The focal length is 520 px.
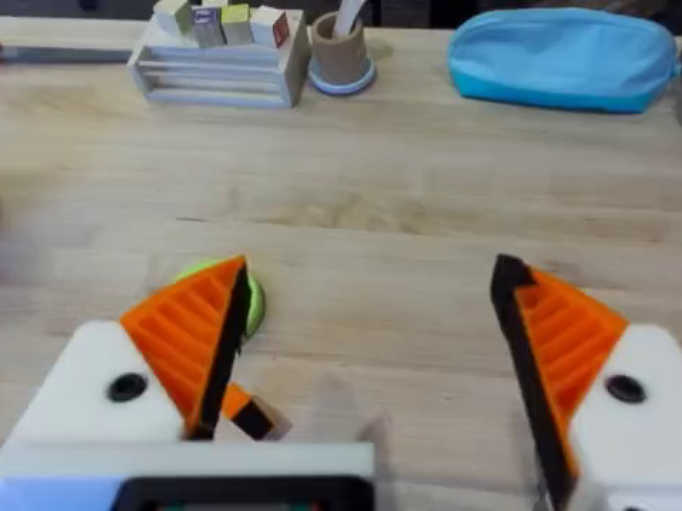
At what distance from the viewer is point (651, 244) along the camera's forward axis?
0.479 metres

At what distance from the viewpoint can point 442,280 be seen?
481 mm

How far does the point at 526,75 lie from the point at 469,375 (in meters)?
0.331

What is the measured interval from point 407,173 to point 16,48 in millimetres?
543

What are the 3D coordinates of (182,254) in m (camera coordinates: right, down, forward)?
(-0.155, -0.001, 0.520)

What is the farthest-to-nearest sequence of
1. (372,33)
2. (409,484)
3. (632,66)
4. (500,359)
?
(372,33) → (632,66) → (500,359) → (409,484)

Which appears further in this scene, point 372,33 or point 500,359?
point 372,33

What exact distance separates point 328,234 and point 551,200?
0.227m

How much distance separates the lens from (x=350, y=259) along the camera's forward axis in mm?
501

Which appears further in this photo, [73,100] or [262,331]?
[73,100]

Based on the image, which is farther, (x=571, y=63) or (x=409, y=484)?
(x=571, y=63)

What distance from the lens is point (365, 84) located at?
1.997ft

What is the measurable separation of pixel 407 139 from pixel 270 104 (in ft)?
0.548

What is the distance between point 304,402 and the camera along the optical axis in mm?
436

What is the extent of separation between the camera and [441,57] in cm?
63.1

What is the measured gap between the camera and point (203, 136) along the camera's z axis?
598 mm

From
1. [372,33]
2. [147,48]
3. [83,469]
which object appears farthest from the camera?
[372,33]

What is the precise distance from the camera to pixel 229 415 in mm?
373

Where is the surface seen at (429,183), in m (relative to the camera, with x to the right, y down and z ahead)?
(0.093, -0.075, 0.538)

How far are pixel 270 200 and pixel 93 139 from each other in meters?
0.235

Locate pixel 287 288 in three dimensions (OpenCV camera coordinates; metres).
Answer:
(-0.050, 0.031, 0.491)

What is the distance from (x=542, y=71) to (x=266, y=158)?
1.023 ft

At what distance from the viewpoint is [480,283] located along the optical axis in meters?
0.476
